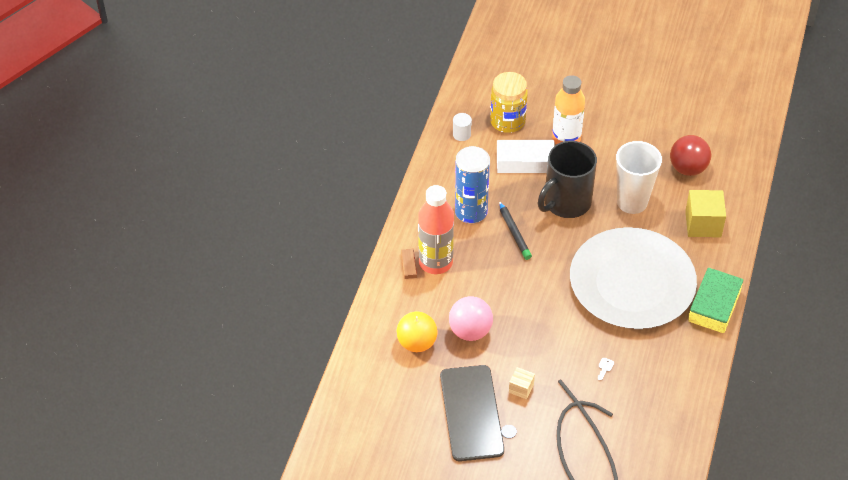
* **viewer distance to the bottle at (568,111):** 257 cm
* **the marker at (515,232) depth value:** 251 cm
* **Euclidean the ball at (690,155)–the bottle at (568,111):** 21 cm
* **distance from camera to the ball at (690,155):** 255 cm
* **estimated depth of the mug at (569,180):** 247 cm
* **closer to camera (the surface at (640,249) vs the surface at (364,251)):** The surface at (640,249)
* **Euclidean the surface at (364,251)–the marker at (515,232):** 121 cm
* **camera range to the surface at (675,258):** 247 cm
